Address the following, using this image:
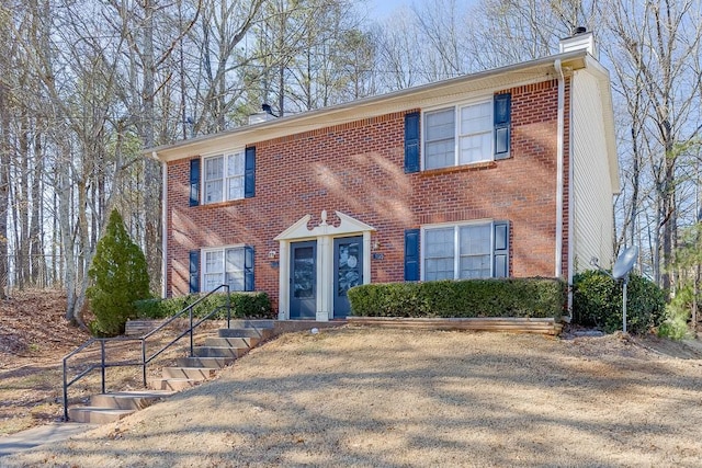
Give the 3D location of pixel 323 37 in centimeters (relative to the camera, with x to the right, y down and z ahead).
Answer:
(-111, -779, 2341)

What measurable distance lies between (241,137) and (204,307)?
4.07 meters

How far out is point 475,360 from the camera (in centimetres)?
766

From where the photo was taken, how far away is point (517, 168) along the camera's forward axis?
34.8 feet

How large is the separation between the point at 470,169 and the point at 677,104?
14370 millimetres

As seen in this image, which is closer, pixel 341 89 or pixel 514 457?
pixel 514 457

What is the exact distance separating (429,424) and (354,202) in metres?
7.13

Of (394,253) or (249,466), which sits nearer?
(249,466)

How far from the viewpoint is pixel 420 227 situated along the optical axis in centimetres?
1147

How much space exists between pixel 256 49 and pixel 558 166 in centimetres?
1693

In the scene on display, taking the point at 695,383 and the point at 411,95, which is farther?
the point at 411,95

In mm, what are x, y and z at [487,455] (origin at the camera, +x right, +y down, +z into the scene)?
(1166, 1892, 5039)

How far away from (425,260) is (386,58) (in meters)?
18.1

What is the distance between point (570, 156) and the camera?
33.5ft

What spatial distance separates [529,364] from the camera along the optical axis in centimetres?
740

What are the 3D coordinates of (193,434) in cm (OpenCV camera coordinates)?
(-165, 211, 620)

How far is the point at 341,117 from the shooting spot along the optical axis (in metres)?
12.6

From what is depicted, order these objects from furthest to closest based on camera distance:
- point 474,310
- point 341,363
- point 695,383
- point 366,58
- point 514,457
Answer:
point 366,58 > point 474,310 > point 341,363 > point 695,383 > point 514,457

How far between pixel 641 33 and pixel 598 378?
17974 mm

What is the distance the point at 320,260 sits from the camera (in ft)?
41.5

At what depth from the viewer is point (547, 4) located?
2256 centimetres

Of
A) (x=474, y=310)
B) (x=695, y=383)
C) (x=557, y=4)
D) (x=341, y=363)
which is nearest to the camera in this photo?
(x=695, y=383)

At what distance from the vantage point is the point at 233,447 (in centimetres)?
578
